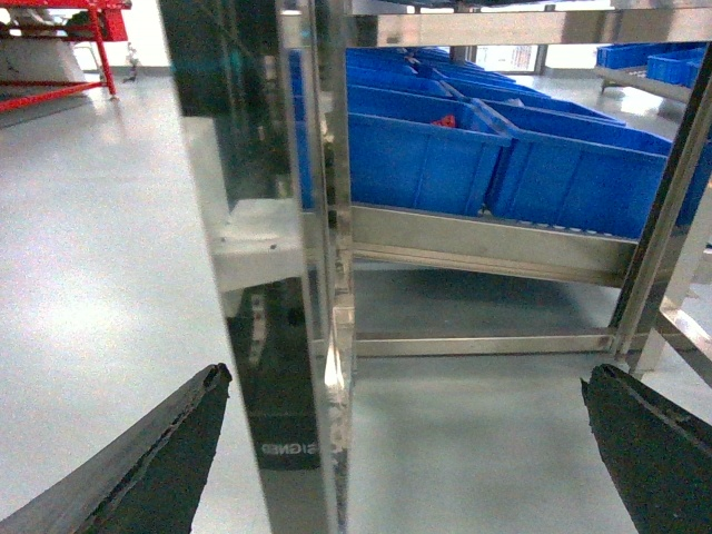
Which is nearer in depth, point [643, 337] or point [201, 444]? point [201, 444]
Check whether the distance from the camera to point [666, 512] exceeds 5 cm. yes
quick check: point [679, 251] or point [644, 463] closer to cam? point [644, 463]
